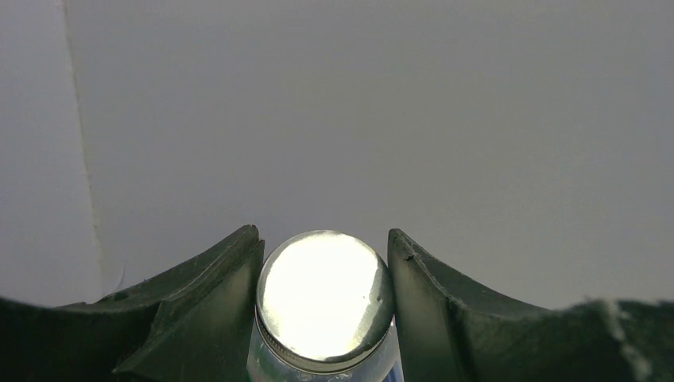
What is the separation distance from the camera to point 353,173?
1.246 feet

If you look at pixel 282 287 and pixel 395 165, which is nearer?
pixel 282 287

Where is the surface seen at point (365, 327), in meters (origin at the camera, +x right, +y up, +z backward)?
(0.011, -0.048, -0.124)

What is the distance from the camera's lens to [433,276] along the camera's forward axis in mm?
89

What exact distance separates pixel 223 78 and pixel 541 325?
35.7 cm

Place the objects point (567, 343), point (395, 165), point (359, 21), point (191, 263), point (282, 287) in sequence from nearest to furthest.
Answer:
point (567, 343) < point (191, 263) < point (282, 287) < point (359, 21) < point (395, 165)

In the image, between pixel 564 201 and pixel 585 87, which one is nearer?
pixel 585 87

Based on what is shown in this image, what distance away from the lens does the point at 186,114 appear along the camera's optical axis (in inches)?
14.22

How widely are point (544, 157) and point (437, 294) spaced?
1.142ft

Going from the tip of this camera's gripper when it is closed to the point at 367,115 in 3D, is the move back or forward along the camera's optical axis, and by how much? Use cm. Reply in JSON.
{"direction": "forward", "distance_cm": 20.2}

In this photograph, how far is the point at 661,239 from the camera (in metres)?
0.38

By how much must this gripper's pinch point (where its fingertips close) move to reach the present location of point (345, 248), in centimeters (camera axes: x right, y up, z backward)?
(0.9, -0.5, 0.6)

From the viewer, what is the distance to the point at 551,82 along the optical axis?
0.33 meters

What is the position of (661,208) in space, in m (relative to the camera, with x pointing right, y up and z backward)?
(0.354, -0.015, -0.369)

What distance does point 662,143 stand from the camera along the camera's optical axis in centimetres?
34.2

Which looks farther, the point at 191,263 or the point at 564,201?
the point at 564,201

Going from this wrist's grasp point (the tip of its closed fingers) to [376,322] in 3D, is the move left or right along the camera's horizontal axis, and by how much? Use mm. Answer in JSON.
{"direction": "right", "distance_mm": 20}

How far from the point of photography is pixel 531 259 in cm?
40.7

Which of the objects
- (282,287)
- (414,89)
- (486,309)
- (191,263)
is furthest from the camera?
(414,89)

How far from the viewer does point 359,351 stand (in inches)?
4.71

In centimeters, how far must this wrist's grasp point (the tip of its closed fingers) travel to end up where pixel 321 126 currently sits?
22.8

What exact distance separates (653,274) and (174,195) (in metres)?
0.57

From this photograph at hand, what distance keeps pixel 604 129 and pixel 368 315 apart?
353 mm

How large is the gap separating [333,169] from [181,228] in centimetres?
20.8

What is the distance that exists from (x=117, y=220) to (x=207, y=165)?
5.99 inches

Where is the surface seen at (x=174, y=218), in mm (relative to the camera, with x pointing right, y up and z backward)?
(-198, -29, -422)

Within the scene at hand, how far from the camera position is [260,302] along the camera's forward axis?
0.413ft
